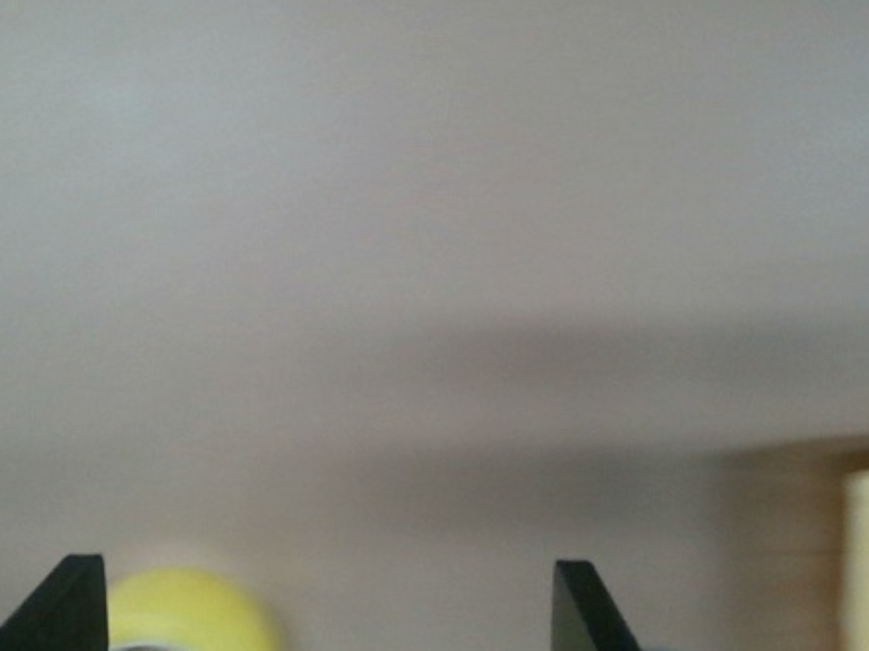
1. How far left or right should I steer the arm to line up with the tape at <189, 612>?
3.6 in to the left
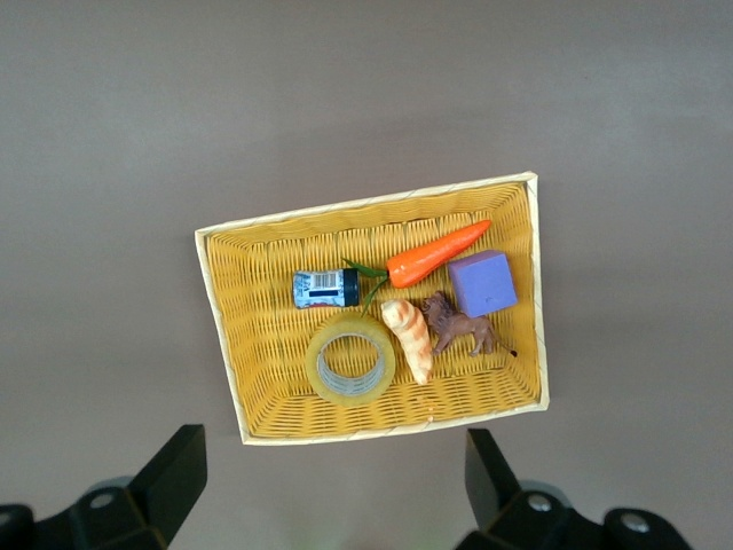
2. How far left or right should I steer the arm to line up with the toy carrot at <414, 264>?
2.7 in to the right
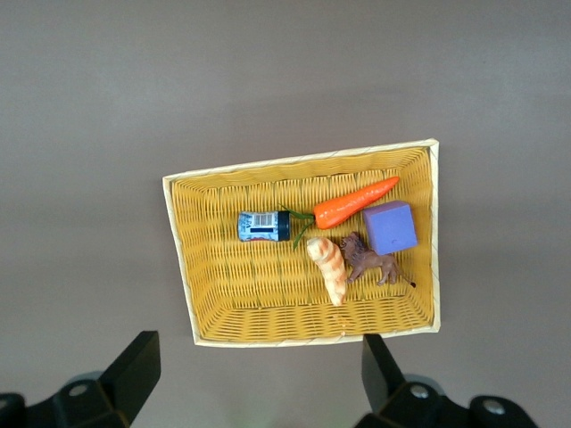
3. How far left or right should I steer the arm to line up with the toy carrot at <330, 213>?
3.1 in to the right
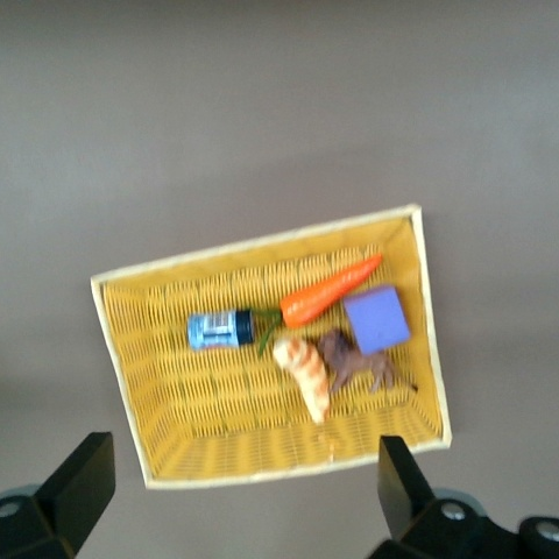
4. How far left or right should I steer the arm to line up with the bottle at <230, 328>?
1.9 in to the left
